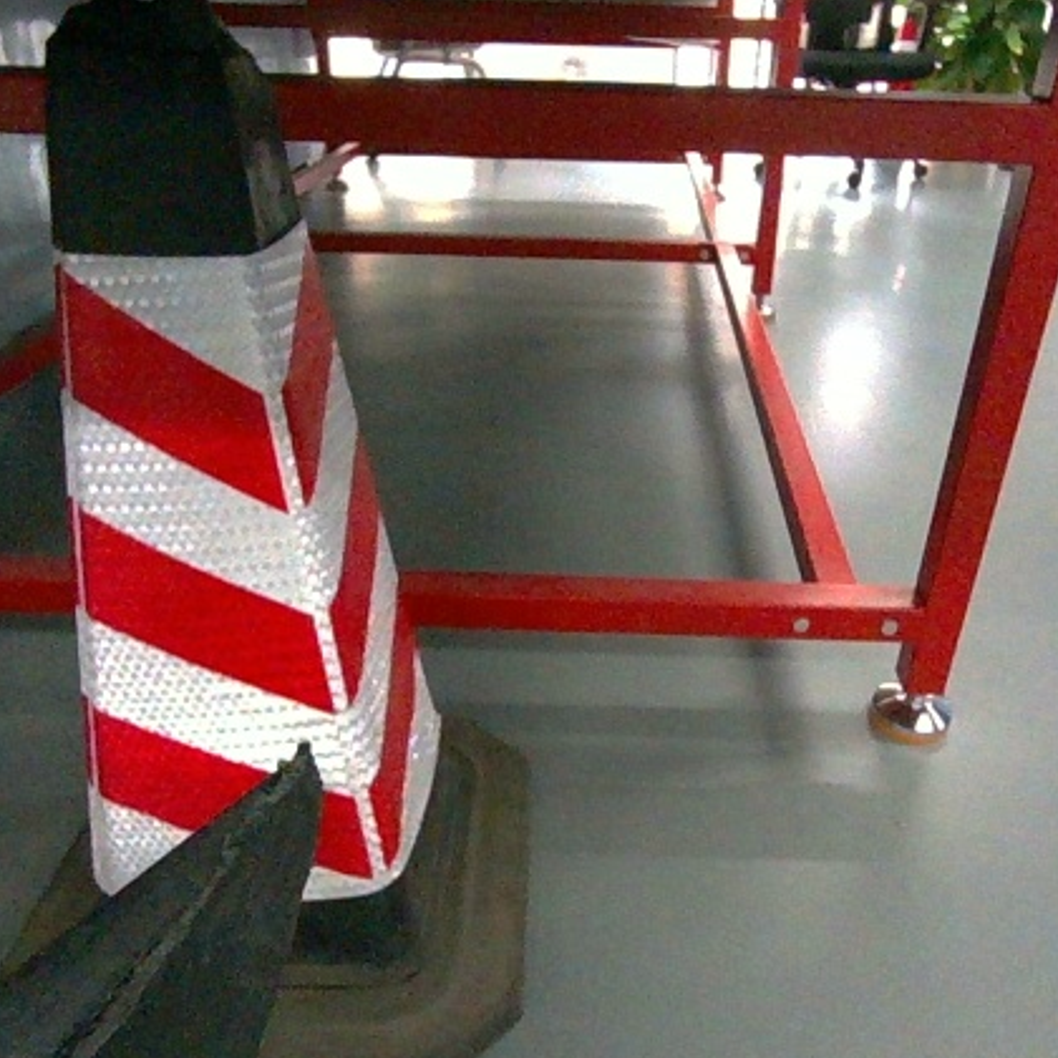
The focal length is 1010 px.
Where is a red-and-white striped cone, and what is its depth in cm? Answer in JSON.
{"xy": [245, 628], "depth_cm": 57.7}
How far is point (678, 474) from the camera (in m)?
1.433
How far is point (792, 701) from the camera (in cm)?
101.4
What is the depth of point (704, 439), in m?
1.546
